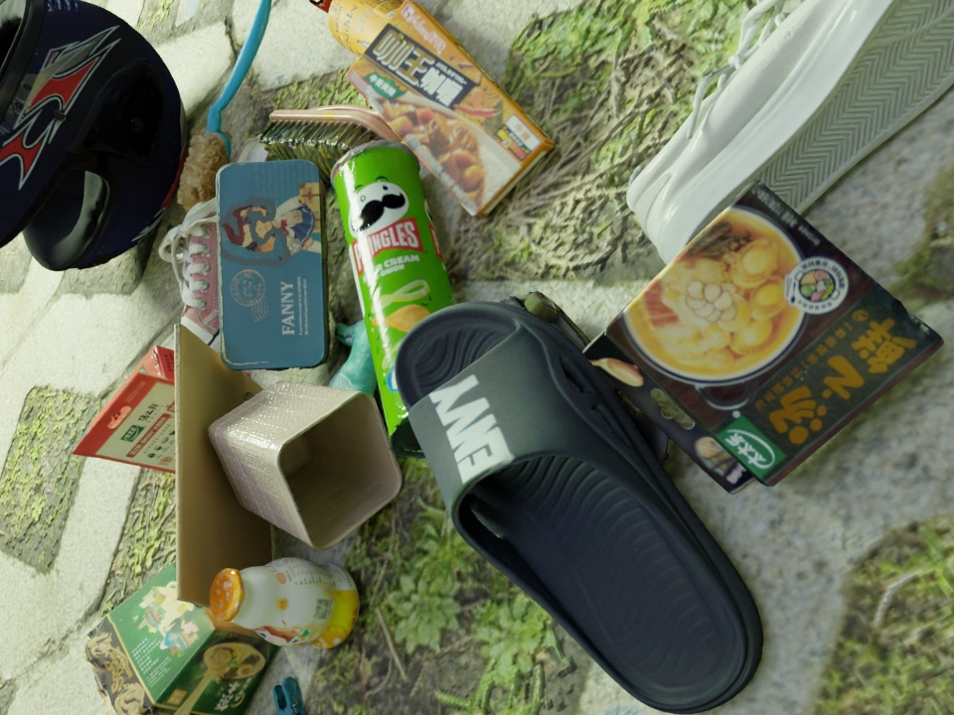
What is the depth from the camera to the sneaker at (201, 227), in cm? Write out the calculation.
Opposite edges: (256, 136), (209, 345)
Actual size across the line of sight ≈ 20.0 cm
Apparent size = √((256 - 209)² + (345 - 136)²) = 214 px
Focal length ≈ 910 px
Distance = focal length · actual size / apparent size = 910 · 20.0 / 214 = 85.0 cm
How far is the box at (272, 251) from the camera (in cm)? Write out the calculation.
Opposite edges: (268, 161), (275, 370)
Actual size across the line of sight ≈ 17.1 cm
Apparent size = √((275 - 268)² + (370 - 161)²) = 209 px
Distance = focal length · actual size / apparent size = 910 · 17.1 / 209 = 74.5 cm
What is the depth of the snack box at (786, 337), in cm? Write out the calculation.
Opposite edges: (850, 259), (674, 442)
Actual size across the line of sight ≈ 12.8 cm
Apparent size = √((850 - 674)² + (442 - 259)²) = 254 px
Distance = focal length · actual size / apparent size = 910 · 12.8 / 254 = 45.9 cm
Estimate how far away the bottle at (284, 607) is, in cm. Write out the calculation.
Opposite edges: (209, 598), (358, 605)
Actual size across the line of sight ≈ 10.6 cm
Apparent size = √((358 - 209)² + (605 - 598)²) = 149 px
Distance = focal length · actual size / apparent size = 910 · 10.6 / 149 = 64.7 cm
